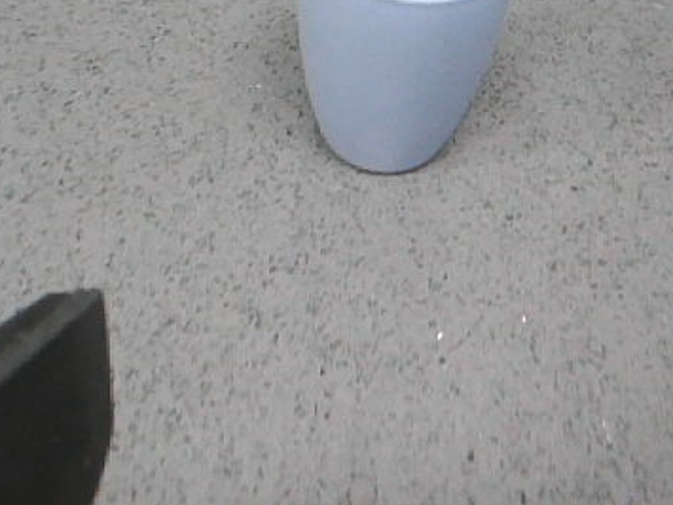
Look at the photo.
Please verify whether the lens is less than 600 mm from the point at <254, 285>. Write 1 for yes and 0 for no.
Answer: 1
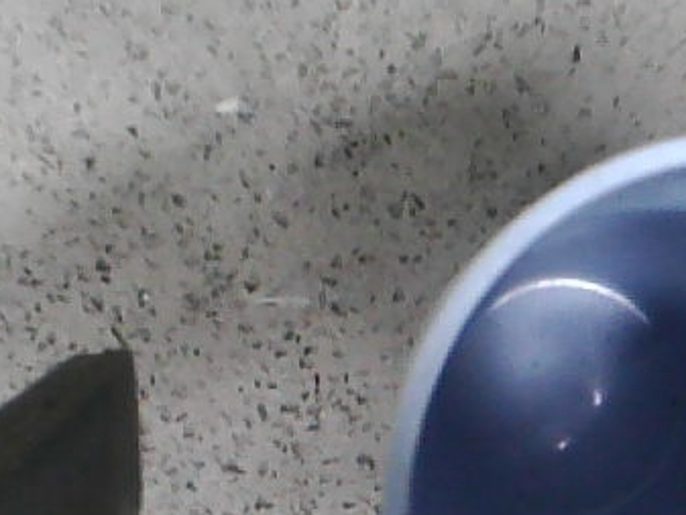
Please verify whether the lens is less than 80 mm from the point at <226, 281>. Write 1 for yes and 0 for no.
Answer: 0
